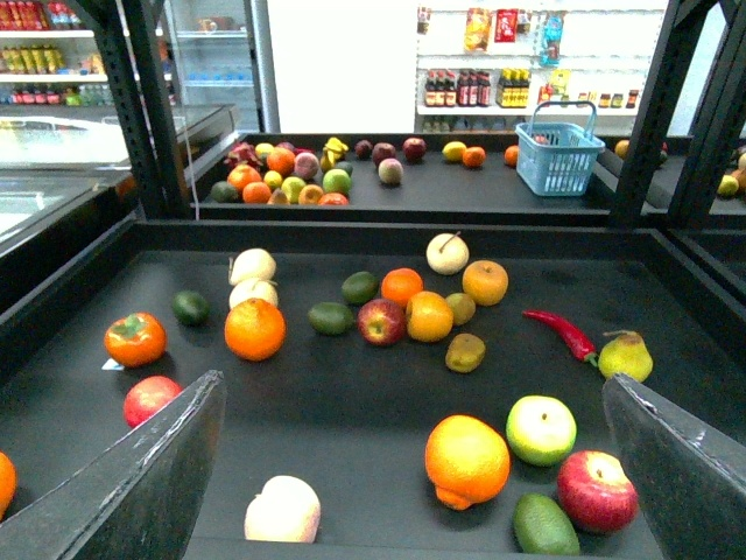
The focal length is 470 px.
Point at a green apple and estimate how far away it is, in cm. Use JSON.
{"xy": [542, 429], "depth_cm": 56.3}
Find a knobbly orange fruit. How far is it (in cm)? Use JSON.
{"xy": [466, 457], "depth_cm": 50.3}
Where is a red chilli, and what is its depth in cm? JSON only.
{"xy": [561, 333], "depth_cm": 79.4}
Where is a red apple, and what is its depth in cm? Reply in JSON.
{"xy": [596, 490], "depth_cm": 48.4}
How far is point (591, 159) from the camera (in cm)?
137.0
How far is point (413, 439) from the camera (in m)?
0.616
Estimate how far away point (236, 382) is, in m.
0.711
